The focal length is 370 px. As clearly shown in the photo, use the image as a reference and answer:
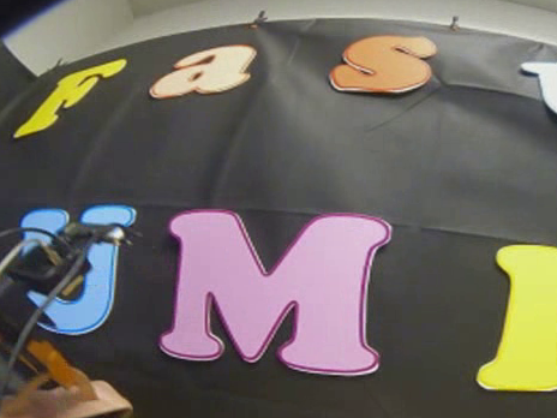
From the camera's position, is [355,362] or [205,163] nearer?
[355,362]

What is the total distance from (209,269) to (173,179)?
0.238m

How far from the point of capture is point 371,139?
0.608m

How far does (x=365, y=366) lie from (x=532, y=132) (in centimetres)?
55.9

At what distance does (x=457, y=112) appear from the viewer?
1.933ft

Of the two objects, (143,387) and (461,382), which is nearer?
(461,382)

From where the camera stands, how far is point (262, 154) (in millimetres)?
659

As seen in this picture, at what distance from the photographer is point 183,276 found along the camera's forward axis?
0.626 metres

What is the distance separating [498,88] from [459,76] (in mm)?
82

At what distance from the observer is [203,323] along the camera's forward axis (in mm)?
592

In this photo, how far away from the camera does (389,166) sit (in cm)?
58.1

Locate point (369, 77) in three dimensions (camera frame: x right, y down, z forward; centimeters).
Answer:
(14.2, -31.2, 67.2)

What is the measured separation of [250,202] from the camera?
632mm

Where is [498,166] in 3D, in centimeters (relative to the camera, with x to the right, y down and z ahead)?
(35.2, -10.3, 53.2)

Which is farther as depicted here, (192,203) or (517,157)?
(192,203)

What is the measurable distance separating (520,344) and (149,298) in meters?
0.669

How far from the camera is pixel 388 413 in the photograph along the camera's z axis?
1.524 ft

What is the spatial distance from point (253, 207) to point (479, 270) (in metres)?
0.389

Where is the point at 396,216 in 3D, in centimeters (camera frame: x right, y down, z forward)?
(18.3, 1.3, 54.7)

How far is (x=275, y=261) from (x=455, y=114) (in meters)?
0.426

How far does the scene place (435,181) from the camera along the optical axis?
1.807ft
